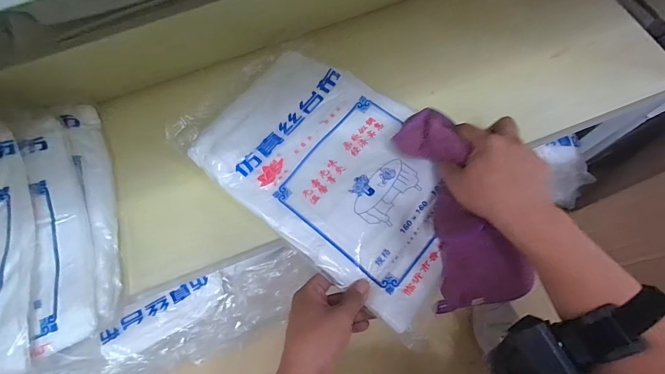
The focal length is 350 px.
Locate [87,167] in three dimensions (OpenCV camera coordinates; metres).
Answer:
(-0.320, -0.025, 0.456)

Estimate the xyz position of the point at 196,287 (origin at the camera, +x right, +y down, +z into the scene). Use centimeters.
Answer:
(-22.4, 16.6, 57.7)

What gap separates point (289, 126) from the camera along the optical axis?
46.3cm

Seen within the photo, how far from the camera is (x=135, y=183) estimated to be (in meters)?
0.47

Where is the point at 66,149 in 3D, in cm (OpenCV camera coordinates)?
(-34.5, -4.9, 45.3)

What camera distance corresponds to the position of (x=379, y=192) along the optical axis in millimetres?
421

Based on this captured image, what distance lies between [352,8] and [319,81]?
0.18 m

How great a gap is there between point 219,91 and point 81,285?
11.34 inches

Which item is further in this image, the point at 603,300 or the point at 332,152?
the point at 332,152

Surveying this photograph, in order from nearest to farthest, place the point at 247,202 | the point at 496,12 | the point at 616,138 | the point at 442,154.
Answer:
the point at 442,154, the point at 247,202, the point at 496,12, the point at 616,138

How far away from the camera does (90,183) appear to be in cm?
44.9

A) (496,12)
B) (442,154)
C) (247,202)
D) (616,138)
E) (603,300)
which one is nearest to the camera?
(603,300)

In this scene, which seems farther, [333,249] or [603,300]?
[333,249]

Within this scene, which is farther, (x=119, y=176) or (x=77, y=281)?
(x=119, y=176)

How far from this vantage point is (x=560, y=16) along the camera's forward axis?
531mm

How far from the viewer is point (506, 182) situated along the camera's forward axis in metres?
0.33

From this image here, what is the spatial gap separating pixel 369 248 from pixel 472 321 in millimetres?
560

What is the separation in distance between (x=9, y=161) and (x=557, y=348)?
62.5cm

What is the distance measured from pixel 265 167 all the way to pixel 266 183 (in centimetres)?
2.2

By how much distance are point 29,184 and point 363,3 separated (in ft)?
1.74

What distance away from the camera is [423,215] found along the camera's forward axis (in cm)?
41.6

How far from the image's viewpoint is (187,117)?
1.485 feet

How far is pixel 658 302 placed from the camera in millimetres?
287
